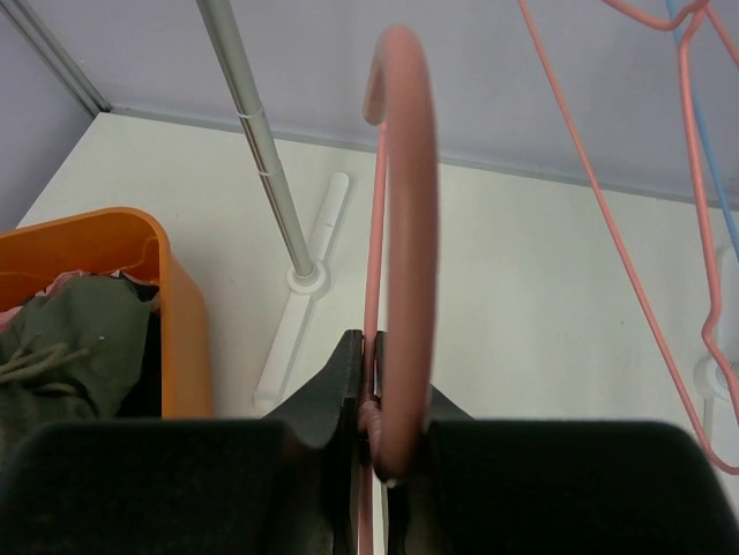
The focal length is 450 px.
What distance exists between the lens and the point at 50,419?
35.3cm

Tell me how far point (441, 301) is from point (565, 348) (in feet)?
0.557

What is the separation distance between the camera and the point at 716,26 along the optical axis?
46.6 centimetres

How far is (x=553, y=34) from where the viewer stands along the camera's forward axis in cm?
51.9

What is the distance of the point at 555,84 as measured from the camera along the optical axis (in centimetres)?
55.8

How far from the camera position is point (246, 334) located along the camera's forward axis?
2.038 feet

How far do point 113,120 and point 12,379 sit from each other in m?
0.645

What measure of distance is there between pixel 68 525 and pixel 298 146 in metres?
0.795

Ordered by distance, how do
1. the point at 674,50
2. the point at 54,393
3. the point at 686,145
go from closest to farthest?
the point at 54,393
the point at 674,50
the point at 686,145

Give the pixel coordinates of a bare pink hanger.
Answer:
(413, 172)

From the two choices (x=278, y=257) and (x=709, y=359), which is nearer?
(x=709, y=359)

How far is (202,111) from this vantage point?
2.678 ft

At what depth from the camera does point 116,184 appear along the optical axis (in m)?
0.770

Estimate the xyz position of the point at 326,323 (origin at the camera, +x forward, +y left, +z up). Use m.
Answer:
(0.620, 0.066, -0.056)

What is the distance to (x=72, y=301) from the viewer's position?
1.378 ft

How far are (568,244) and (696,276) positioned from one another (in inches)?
6.74

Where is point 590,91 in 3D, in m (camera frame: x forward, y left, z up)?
(0.572, -0.276, 0.243)

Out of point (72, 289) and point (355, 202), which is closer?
point (72, 289)
